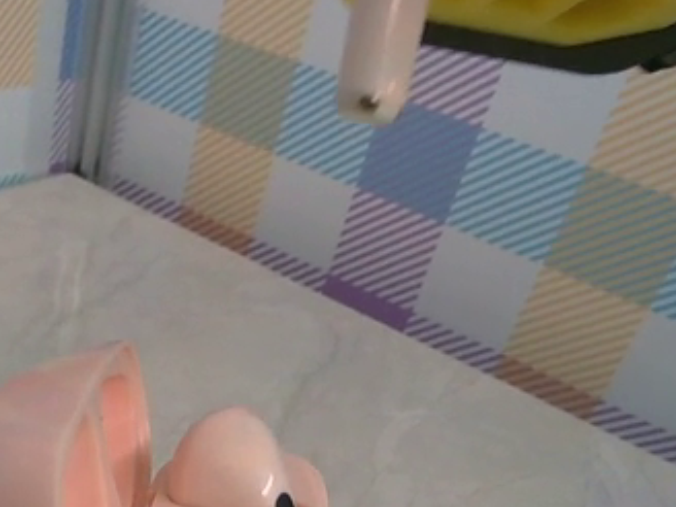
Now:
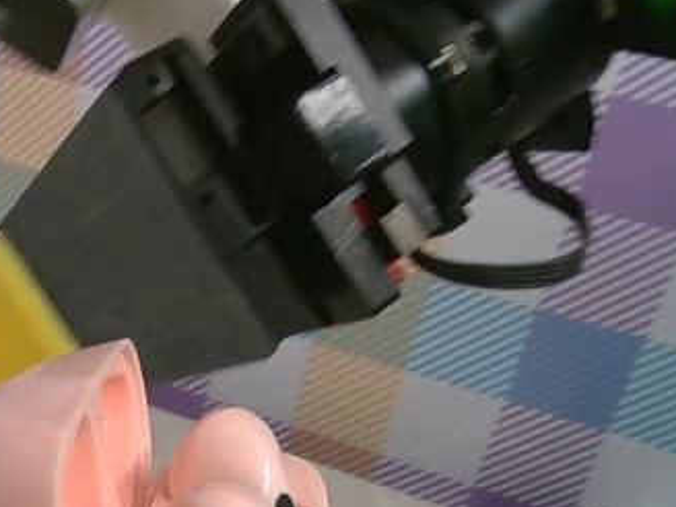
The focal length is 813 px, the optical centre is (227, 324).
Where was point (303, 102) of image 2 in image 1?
out of view
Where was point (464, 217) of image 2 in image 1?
moved
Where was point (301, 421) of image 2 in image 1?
[515, 351]
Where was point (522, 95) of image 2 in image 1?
moved
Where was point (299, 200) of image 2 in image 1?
moved
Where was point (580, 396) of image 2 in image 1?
out of view
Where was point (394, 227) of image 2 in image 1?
moved
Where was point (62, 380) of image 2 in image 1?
moved
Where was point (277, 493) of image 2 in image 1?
on the gripper
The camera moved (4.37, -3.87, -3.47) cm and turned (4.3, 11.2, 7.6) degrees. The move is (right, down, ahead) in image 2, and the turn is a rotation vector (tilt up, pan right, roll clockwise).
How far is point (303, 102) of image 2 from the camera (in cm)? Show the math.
Match in image 1: out of view, so can't triangulate
Depth by eye ≈ 14.5 cm
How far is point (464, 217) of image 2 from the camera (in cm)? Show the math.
Match in image 1: it moved, so can't triangulate
Depth by eye ≈ 20.4 cm
